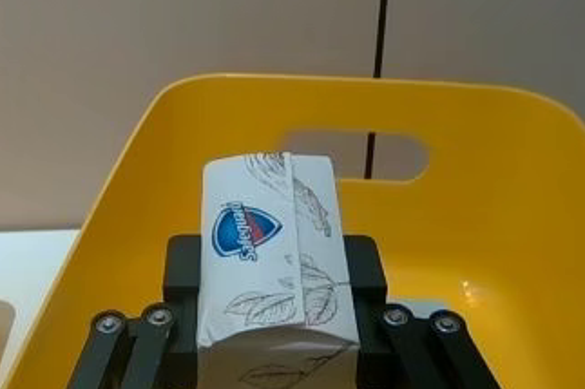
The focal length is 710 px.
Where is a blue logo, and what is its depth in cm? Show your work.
Pixel: (245, 228)
Edge pixels: (216, 220), (263, 244)
Span in the image = √((263 - 216)² + (244 - 220)²) = 53 px
Physical span ≈ 1.2 cm
Depth = focal length × physical span / span in the image = 710 × 1.2 / 53 = 16.1 cm
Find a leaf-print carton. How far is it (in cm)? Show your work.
Pixel: (276, 312)
Edge pixels: (201, 282), (348, 282)
Span in the image = 348 - 201 = 147 px
Physical span ≈ 3.1 cm
Depth = focal length × physical span / span in the image = 710 × 3.1 / 147 = 15.0 cm
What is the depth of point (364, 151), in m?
0.442
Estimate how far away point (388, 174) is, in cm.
44.7
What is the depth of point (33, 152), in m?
0.433
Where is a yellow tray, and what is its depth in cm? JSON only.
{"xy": [522, 228], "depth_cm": 36.8}
